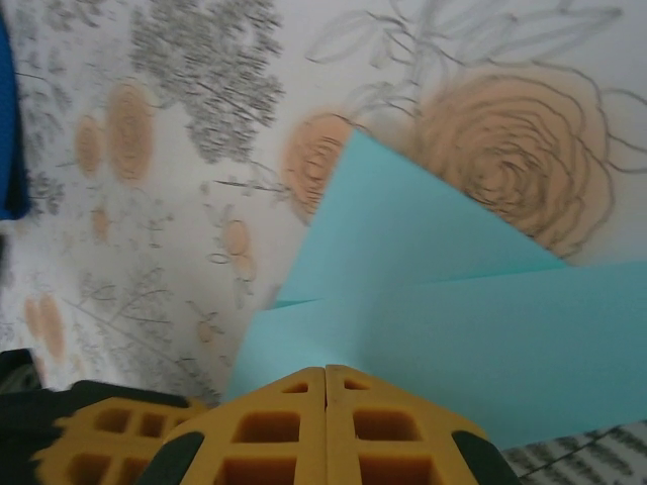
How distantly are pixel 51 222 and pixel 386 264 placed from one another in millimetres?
230

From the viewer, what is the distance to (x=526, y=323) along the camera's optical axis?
72mm

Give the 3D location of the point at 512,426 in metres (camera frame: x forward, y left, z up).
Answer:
(0.077, -0.036, -0.036)

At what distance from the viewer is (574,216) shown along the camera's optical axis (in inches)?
2.71

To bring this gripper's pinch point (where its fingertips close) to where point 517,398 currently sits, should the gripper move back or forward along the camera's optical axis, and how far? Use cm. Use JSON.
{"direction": "back", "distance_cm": 1.9}

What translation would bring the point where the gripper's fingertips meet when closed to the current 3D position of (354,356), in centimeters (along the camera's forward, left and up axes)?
(0.6, -0.7, 0.5)

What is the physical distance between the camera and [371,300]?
95 mm

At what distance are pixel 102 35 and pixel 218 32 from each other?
81mm

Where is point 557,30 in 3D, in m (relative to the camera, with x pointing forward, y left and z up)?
(0.067, -0.040, 0.036)

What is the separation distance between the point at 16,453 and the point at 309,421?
0.094 metres

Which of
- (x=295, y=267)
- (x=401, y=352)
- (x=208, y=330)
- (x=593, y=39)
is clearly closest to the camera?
(x=593, y=39)

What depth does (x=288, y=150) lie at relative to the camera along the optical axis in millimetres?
109

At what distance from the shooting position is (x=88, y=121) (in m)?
0.187

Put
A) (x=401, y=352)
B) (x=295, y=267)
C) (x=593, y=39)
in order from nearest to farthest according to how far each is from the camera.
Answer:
(x=593, y=39), (x=401, y=352), (x=295, y=267)

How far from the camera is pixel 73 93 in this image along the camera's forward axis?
19.3 cm

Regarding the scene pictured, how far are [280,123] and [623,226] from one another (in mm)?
82

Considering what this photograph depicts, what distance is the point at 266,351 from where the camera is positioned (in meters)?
0.123

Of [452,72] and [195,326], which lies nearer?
[452,72]

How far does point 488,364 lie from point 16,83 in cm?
30.1

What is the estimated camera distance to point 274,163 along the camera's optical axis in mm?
113

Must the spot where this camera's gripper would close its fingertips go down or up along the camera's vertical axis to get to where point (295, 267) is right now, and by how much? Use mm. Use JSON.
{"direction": "up", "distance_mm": 27}

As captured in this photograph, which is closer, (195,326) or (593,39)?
(593,39)

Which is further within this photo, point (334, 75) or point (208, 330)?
point (208, 330)

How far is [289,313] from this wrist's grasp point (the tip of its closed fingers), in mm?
27

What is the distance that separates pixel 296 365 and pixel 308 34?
0.088 m

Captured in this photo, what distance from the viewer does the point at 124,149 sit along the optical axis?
16.7 centimetres

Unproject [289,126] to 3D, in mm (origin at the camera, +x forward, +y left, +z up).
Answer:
(108, 9, 31)
